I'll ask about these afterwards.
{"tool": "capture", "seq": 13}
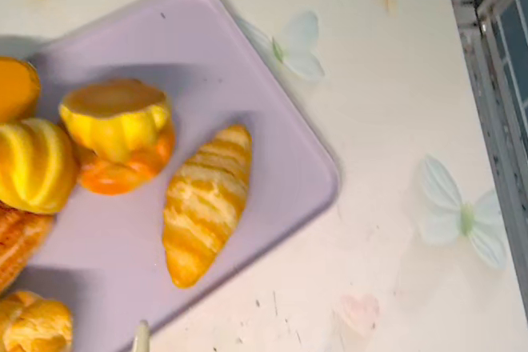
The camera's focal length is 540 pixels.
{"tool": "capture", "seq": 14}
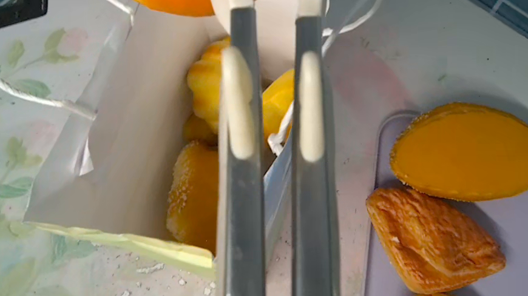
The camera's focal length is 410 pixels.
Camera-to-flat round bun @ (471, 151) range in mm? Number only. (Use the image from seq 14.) 435
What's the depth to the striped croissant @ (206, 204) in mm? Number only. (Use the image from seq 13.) 447
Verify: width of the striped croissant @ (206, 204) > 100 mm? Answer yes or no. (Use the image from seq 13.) no
